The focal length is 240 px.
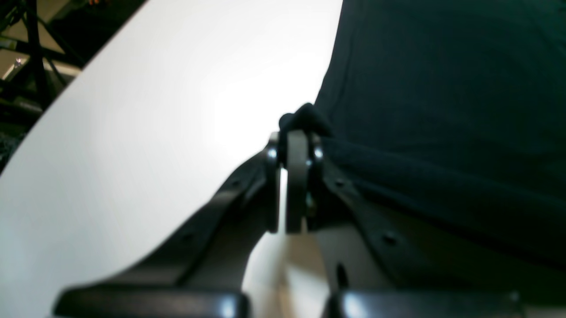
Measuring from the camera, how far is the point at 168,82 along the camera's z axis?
24.9cm

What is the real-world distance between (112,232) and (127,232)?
0.47 inches

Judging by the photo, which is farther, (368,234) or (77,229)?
(77,229)

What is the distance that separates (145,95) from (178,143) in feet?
0.25

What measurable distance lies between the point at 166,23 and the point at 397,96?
289mm

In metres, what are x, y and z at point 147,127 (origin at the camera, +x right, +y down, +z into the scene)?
(-0.131, -0.032, 0.223)

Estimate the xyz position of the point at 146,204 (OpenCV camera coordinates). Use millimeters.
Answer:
(-110, 34, 186)

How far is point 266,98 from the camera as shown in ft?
0.75

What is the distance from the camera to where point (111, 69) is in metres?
0.27

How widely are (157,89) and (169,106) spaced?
29mm

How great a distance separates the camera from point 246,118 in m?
0.22

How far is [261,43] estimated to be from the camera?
26.9cm

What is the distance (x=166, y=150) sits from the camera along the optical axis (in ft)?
0.68

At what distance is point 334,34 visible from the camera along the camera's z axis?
0.875 ft

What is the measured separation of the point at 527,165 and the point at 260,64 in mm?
243

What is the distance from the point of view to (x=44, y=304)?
0.16 m

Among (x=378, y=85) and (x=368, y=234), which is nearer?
(x=368, y=234)

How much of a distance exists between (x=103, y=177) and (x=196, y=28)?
0.660 feet

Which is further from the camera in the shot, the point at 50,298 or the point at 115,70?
the point at 115,70

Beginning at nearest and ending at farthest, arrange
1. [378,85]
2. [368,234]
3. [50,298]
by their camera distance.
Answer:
[368,234] → [50,298] → [378,85]

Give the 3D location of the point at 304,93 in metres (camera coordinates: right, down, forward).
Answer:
(0.016, -0.064, 0.228)

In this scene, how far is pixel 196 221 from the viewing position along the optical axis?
0.217ft

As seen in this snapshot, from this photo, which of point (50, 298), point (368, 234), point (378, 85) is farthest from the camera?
point (378, 85)
